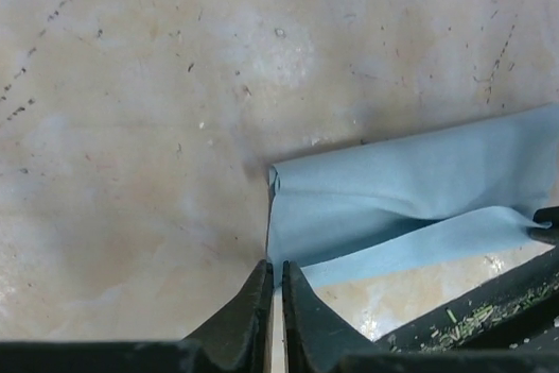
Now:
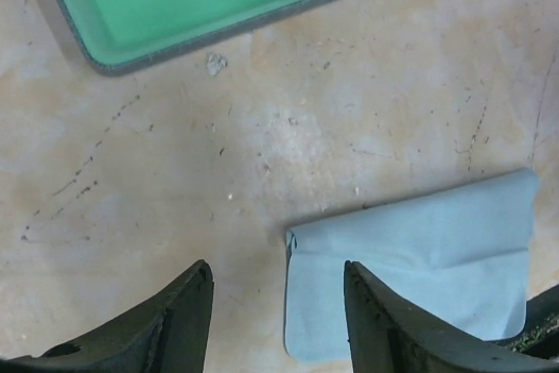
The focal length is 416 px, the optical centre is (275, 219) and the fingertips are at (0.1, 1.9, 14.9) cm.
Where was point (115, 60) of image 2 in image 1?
out of view
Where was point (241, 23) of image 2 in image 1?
out of view
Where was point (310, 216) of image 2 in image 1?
[298, 150]
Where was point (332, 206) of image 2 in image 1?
[325, 140]
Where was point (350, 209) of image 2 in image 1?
[345, 145]
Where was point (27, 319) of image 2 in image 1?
out of view
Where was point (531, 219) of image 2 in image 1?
[554, 162]
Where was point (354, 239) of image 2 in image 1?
[349, 179]
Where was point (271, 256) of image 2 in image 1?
[250, 197]
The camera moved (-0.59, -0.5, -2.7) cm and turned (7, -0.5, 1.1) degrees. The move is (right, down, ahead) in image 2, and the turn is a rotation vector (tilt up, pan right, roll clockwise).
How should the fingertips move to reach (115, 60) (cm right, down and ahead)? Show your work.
Same point in image 1: out of view, so can't triangulate
Depth by eye ≈ 13.9 cm
Right of the camera = (x − centre x) × depth / focal length = (115 − 275) × 13.9 / 416 = -5.3 cm
Down from the camera = (y − centre y) × depth / focal length = (60 − 219) × 13.9 / 416 = -5.3 cm
From the fingertips = (right, down, depth) − fingertips = (-5.3, -5.3, 13.9) − (0.1, 1.9, 14.9) = (-5.4, -7.2, -1.0) cm
Between the fingers? no
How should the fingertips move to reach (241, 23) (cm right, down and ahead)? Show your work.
Same point in image 1: out of view, so can't triangulate
Depth by eye ≈ 15.4 cm
Right of the camera = (x − centre x) × depth / focal length = (241 − 275) × 15.4 / 416 = -1.3 cm
Down from the camera = (y − centre y) × depth / focal length = (23 − 219) × 15.4 / 416 = -7.3 cm
From the fingertips = (right, down, depth) − fingertips = (-1.3, -7.3, 15.4) − (0.1, 1.9, 14.9) = (-1.4, -9.2, 0.5) cm
Between the fingers? no
